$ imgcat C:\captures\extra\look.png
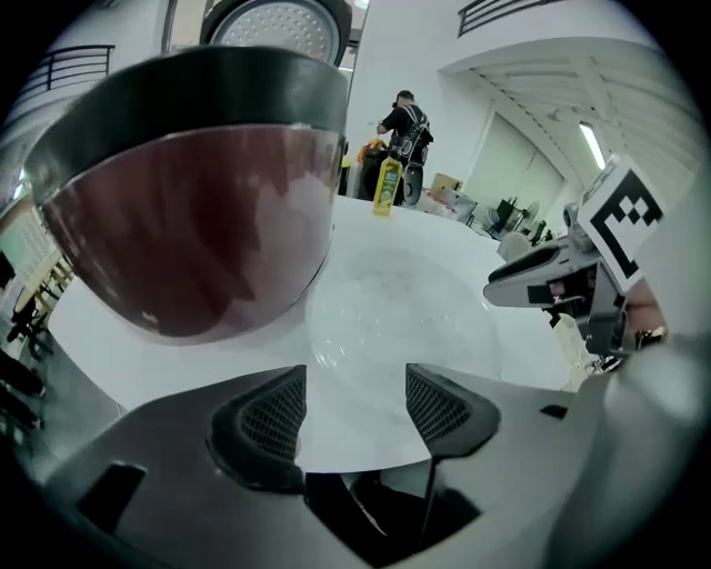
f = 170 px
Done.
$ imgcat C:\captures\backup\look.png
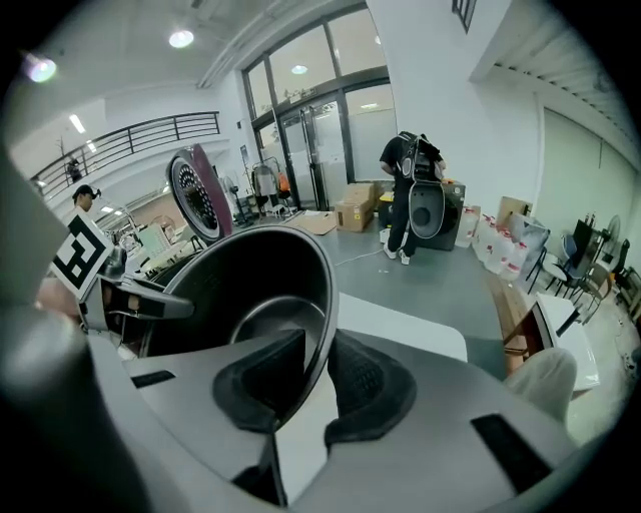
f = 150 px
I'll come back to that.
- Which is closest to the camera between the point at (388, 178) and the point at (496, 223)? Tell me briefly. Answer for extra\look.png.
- The point at (388, 178) is closer.
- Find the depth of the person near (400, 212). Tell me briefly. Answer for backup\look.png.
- Maybe 4 feet.
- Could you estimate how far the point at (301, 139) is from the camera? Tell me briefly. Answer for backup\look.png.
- About 9 feet from the camera.
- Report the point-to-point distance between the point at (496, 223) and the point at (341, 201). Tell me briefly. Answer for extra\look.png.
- Close to 12 feet.
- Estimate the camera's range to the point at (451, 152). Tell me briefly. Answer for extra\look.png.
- Roughly 7 feet.
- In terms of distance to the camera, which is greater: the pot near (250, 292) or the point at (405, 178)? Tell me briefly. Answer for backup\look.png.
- The point at (405, 178) is farther.
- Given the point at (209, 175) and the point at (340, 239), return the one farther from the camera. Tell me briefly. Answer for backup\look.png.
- The farther one is the point at (340, 239).
